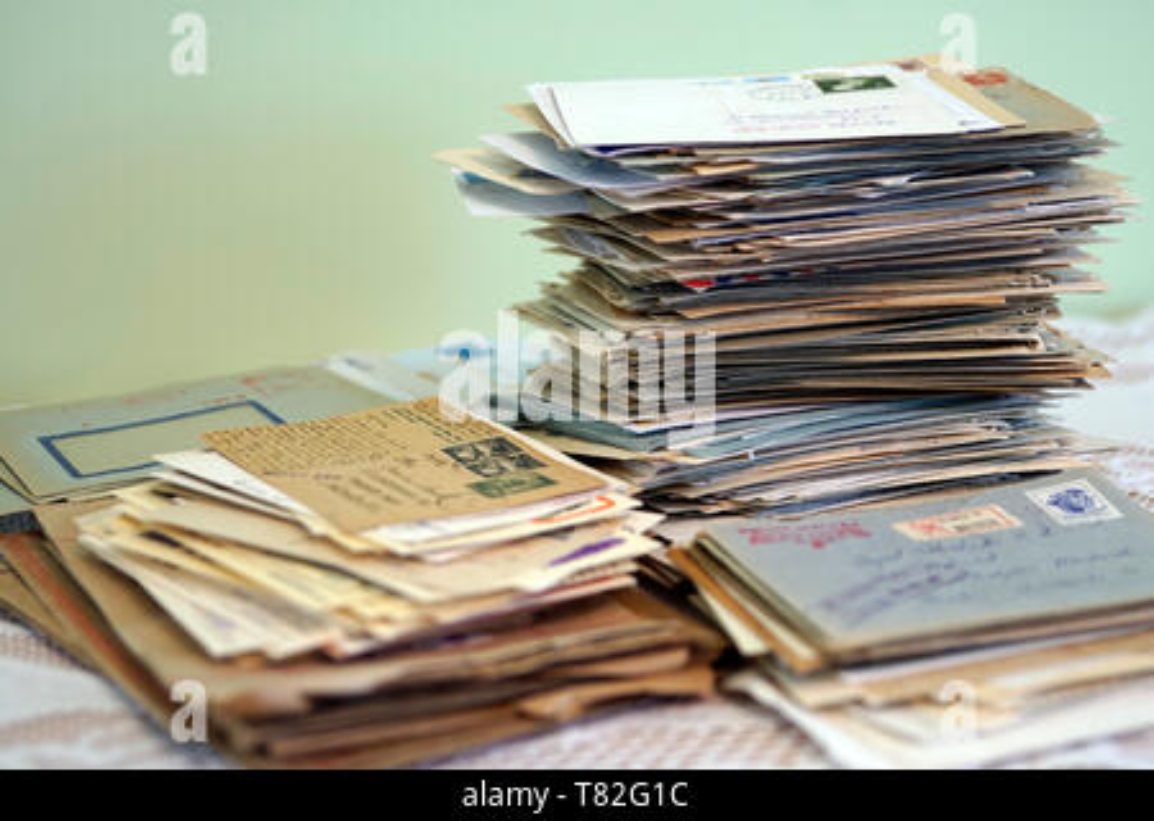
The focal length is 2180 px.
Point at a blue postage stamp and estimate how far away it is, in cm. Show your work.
Location: (1073, 504)
Endpoints: (1027, 493), (1116, 509)
Size in the image = √((1116 - 1027)² + (509 - 493)²) = 90 px
Actual size ≈ 2.6 cm
Depth = focal length · actual size / size in the image = 2180 · 2.6 / 90 = 63.0 cm
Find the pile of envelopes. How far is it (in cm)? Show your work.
Location: (803, 280)
Endpoints: (470, 209), (1101, 286)
Size in the image = √((1101 - 470)² + (286 - 209)²) = 636 px
Actual size ≈ 19.4 cm
Depth = focal length · actual size / size in the image = 2180 · 19.4 / 636 = 66.5 cm
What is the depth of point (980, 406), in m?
0.696
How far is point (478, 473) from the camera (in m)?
0.617
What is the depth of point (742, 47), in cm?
88.9
